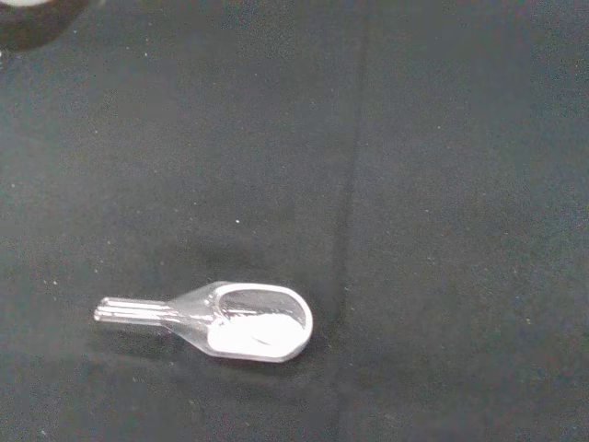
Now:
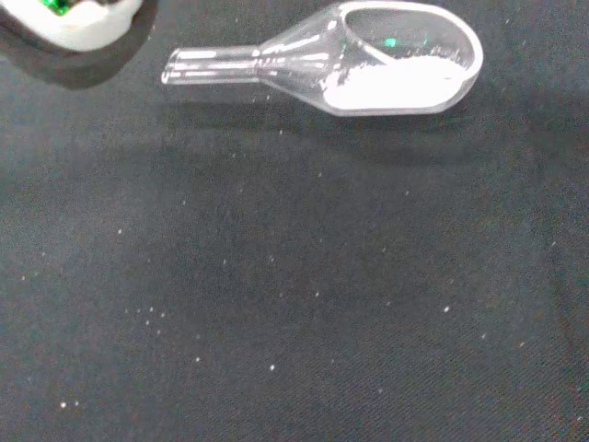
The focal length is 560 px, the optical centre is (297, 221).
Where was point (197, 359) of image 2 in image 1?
out of view
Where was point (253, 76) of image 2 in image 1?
[157, 322]
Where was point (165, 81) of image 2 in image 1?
[96, 318]
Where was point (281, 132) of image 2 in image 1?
[172, 363]
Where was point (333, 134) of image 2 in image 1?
[208, 368]
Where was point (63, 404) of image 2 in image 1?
out of view
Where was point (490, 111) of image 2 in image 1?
[315, 362]
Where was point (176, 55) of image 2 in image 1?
[105, 302]
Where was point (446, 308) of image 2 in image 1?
out of view
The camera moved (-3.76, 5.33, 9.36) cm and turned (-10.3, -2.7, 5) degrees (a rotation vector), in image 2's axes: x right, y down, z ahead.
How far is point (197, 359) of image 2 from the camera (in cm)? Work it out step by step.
In image 1: out of view, so can't triangulate
Depth ≈ 15.5 cm
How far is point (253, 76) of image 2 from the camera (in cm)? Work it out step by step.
In image 1: (157, 322)
Lens distortion: small
Corrected for the turn = (157, 322) rotated by (10.3, 2.7, -5) degrees = (192, 230)
Parallax in y = 230 - 76 = 154 px
Pixels from centre = 230 - 221 = 9 px
Depth = (focal length * move down - pixels from centre * move ahead) / parallax = (560 * 5.33 - 9 * 9.36) / 154 = (2984.8 - 84.24) / 154 = 2900.56 / 154 = 18.8 cm
